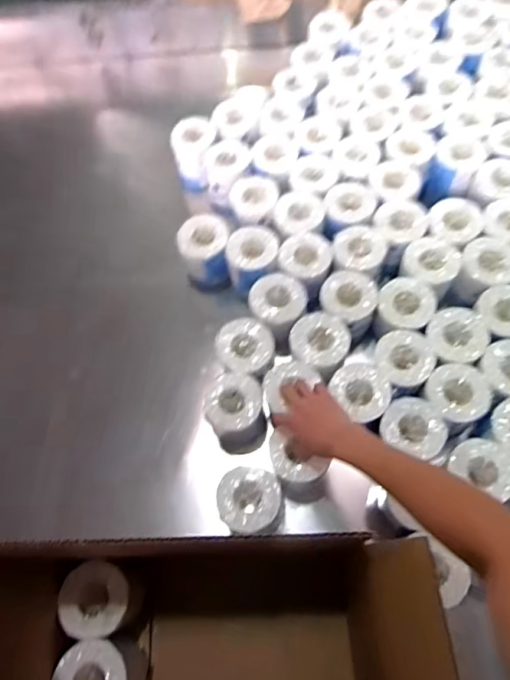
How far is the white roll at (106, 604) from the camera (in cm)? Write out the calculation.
Edge pixels: (57, 599), (143, 599)
Actual span ≈ 12.2 cm
Apparent span = 143 - 57 = 86 px
Focal length ≈ 490 px
Depth = focal length * actual span / apparent span = 490 * 12.2 / 86 = 69.5 cm
